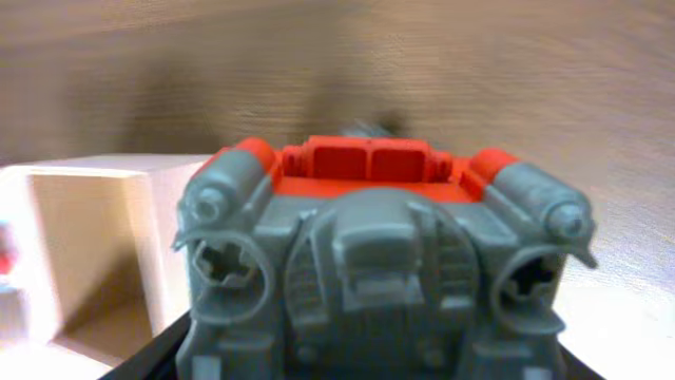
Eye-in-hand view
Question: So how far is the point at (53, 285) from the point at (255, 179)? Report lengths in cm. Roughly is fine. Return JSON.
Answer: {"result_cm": 40}

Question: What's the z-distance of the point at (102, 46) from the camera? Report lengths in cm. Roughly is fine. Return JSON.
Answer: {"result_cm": 38}

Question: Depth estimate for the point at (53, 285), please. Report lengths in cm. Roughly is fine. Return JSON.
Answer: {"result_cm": 34}

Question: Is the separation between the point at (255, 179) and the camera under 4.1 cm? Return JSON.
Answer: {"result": false}

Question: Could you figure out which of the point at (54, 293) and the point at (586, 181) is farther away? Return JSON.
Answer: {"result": "point at (54, 293)"}

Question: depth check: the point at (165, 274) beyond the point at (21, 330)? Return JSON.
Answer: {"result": false}

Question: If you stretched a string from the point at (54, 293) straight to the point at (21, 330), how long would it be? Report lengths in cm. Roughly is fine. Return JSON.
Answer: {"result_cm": 37}

